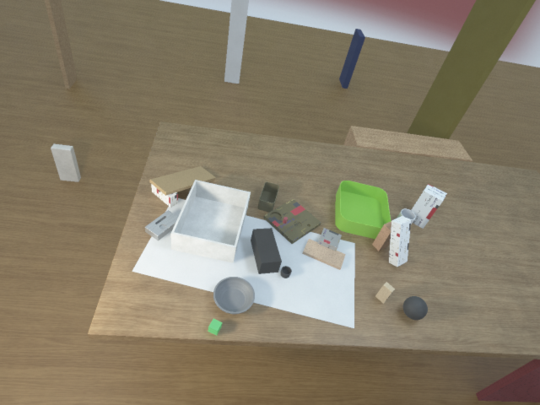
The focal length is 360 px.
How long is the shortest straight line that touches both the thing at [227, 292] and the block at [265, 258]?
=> 2.3 inches.
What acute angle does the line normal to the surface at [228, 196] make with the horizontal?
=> 0 degrees.
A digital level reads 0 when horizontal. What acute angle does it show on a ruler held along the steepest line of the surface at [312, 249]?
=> 0 degrees.
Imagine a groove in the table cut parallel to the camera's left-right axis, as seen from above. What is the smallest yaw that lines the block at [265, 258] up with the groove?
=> 77 degrees.
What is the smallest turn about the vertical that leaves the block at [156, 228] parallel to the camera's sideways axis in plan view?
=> 57 degrees.
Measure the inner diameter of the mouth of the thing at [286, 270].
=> 1.1 inches.
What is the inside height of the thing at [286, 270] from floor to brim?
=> 0.6 inches.
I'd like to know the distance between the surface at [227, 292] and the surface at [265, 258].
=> 5.6 inches.
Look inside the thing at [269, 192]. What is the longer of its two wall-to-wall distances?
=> 3.9 inches.
